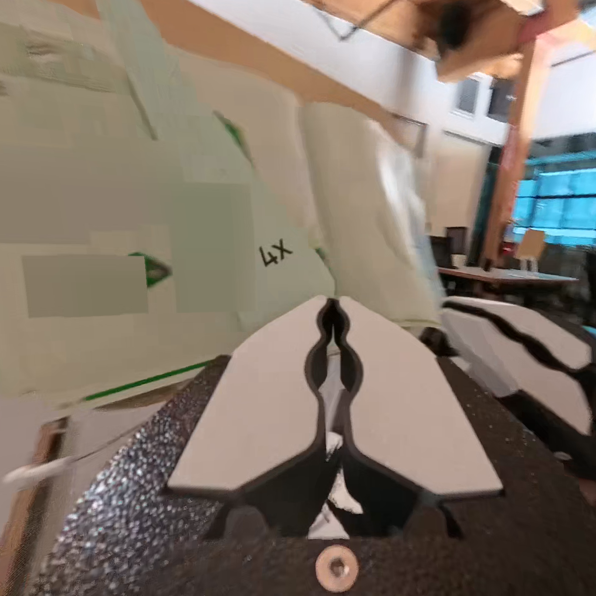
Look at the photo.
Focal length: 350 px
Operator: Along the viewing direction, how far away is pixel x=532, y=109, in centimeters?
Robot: Approx. 344.4cm.
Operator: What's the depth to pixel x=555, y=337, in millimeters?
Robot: Approx. 186mm.
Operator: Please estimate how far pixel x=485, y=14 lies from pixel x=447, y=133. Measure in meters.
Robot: Approx. 1.223m.
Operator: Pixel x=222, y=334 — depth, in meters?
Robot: Approx. 0.194m.
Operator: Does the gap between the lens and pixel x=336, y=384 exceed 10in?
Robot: Yep.
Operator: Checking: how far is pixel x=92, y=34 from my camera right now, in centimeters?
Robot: Approx. 19.3cm.
